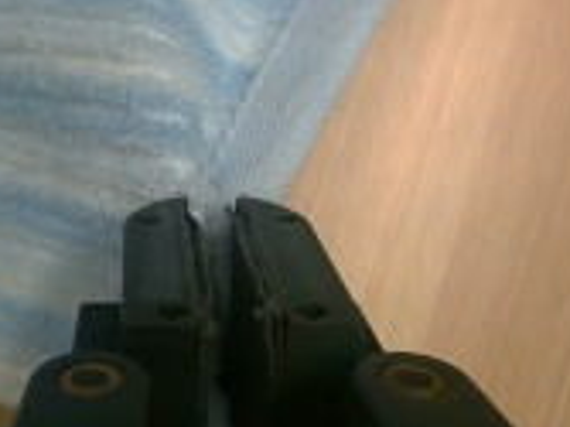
The distance from the camera to point (349, 271) is 15.7 cm.
The estimated distance from point (162, 292) to point (332, 295) is 1.9 cm.
From the lens, point (534, 111) is about 16.8 cm away.
From the viewpoint, point (510, 158) is farther than point (162, 292) by approximately 8.2 cm.
